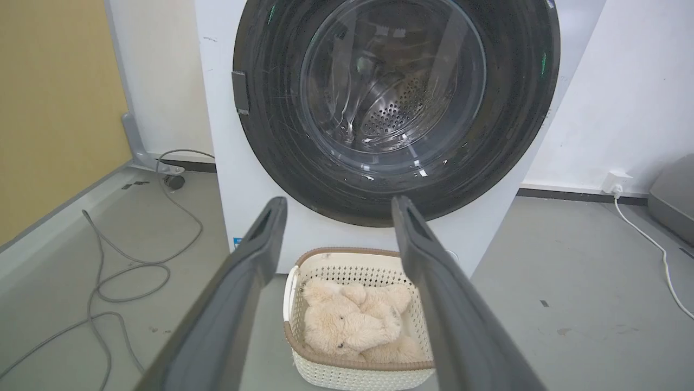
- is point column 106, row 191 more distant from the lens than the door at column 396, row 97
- Yes.
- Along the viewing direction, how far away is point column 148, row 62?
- 86.6 cm.
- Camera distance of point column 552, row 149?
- 104.2 cm.
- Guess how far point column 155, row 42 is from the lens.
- 83.5 cm.
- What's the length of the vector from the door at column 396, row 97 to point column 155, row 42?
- 85.8 cm.
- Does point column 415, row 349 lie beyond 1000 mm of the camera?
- No.
